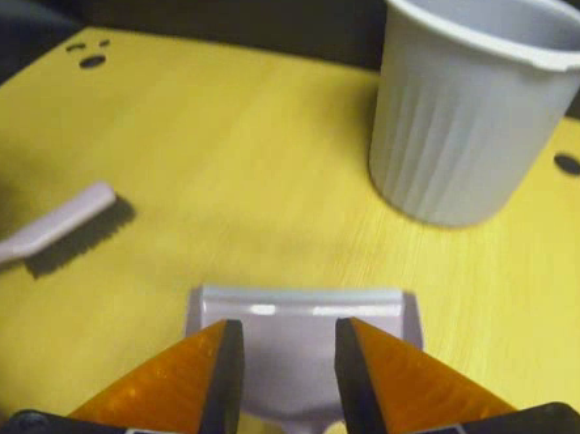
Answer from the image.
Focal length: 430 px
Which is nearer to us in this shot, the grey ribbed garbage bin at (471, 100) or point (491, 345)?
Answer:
It's the grey ribbed garbage bin at (471, 100).
